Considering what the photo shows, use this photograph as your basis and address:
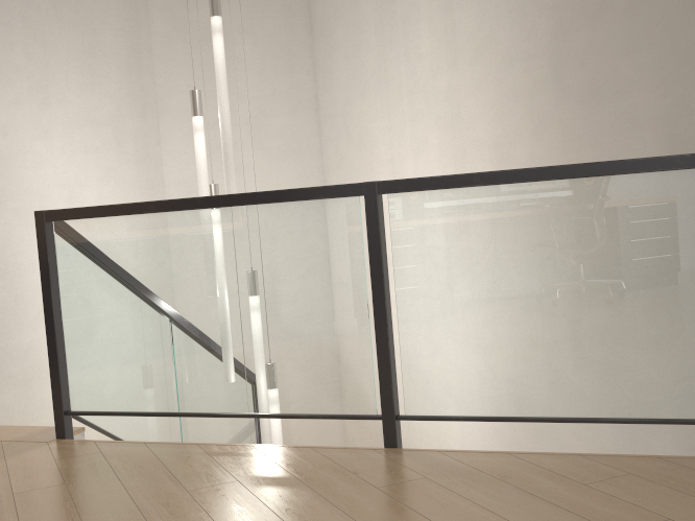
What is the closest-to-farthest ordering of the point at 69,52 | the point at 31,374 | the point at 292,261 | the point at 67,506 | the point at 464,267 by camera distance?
the point at 67,506
the point at 464,267
the point at 292,261
the point at 31,374
the point at 69,52

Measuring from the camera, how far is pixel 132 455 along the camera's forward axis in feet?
12.1

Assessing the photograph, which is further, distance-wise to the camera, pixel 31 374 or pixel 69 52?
pixel 69 52

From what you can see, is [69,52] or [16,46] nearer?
[16,46]

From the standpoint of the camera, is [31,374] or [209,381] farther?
[31,374]

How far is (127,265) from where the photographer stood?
12.7ft

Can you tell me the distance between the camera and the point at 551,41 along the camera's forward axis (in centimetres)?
429

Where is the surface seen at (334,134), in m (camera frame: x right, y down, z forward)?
(-0.10, -0.93, 6.80)

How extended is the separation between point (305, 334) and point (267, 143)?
3529 mm

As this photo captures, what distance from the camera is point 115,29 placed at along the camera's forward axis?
616cm

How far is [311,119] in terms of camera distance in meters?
7.04

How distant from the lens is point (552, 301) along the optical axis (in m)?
3.23

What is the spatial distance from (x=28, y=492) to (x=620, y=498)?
2020 millimetres

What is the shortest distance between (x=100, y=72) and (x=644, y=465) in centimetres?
435

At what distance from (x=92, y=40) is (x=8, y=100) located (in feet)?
3.04

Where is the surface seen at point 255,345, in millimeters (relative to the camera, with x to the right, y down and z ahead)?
(-367, 336, 3692)

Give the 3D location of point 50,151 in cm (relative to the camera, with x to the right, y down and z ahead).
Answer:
(-177, -65, 551)

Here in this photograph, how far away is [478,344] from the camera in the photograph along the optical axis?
3348 mm

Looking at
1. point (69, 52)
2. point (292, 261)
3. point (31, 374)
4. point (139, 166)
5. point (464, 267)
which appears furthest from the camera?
point (139, 166)

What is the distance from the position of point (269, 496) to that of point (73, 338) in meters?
1.43

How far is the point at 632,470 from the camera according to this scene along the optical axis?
2991mm

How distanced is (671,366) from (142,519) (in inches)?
70.7

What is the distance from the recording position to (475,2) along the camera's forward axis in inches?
191
